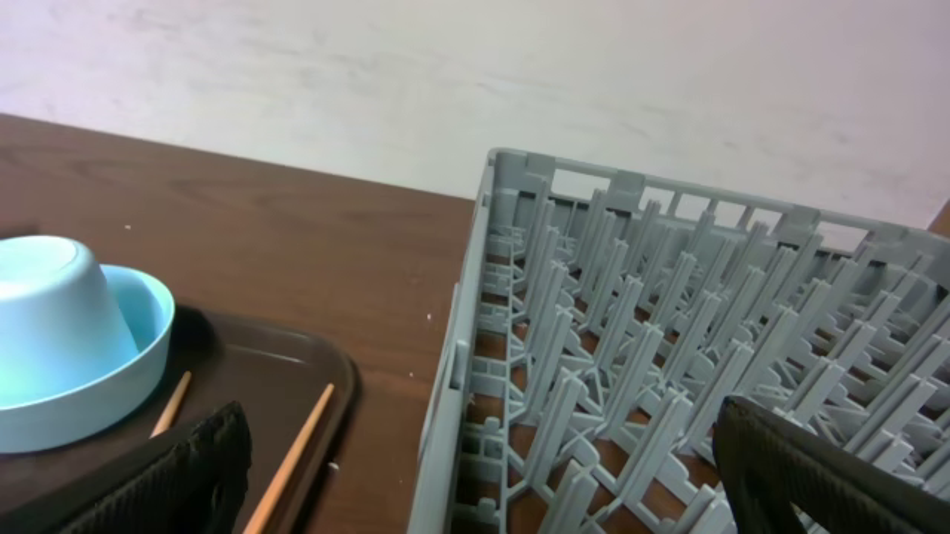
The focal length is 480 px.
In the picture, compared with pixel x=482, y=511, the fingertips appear higher.
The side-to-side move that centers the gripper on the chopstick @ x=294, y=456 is 97 millimeters to the left.
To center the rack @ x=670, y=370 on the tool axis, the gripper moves 145 millimeters to the right and 146 millimeters down.
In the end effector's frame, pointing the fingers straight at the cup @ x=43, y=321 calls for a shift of 202 millimeters to the left and 47 millimeters down.
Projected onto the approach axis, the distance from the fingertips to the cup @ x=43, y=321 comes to 120 millimeters.
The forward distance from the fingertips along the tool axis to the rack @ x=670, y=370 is 218 millimeters.
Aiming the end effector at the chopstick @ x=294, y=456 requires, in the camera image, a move down.
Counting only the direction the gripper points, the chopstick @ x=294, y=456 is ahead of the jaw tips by 122 millimeters.
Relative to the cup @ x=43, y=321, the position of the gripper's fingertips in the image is lower.
